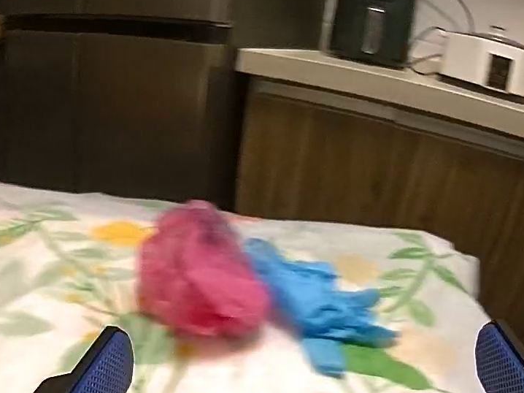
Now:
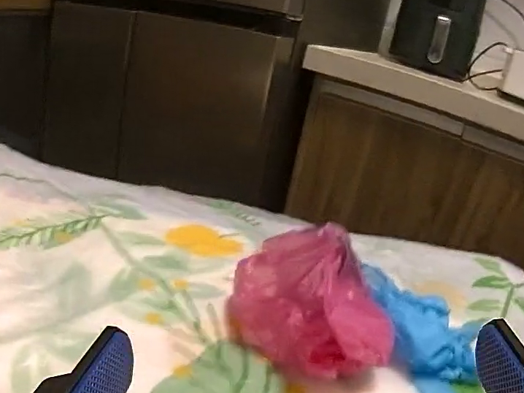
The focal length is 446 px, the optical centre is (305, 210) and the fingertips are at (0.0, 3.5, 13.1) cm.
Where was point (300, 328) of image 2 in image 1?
[185, 294]
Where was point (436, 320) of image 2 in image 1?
[319, 283]
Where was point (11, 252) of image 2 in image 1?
out of view
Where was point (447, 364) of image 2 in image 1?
[333, 324]
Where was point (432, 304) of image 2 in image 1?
[316, 270]
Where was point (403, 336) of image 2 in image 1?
[285, 298]
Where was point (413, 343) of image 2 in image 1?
[294, 305]
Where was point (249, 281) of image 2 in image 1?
[147, 258]
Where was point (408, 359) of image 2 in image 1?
[291, 320]
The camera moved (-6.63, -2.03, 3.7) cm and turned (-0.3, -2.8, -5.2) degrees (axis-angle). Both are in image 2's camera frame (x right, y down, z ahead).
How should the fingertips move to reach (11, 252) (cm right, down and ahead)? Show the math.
Match in image 1: out of view, so can't triangulate
Depth by eye ≈ 28.0 cm
Right of the camera ≈ -22.1 cm
Down from the camera ≈ 3.2 cm
Offset = (right, down, depth) − fingertips = (-22.1, 3.2, 28.0) − (0.0, 3.5, 13.1) = (-22.1, -0.3, 14.9) cm
Would closing now pinch that exact spot? no
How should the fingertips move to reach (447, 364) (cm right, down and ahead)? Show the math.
Match in image 1: (333, 324)
Lens distortion: too large to triangulate
Depth by eye ≈ 27.3 cm
Right of the camera ≈ 9.4 cm
Down from the camera ≈ 10.3 cm
Offset = (right, down, depth) − fingertips = (9.4, 10.3, 27.3) − (0.0, 3.5, 13.1) = (9.4, 6.8, 14.2) cm
Would closing now pinch that exact spot? no
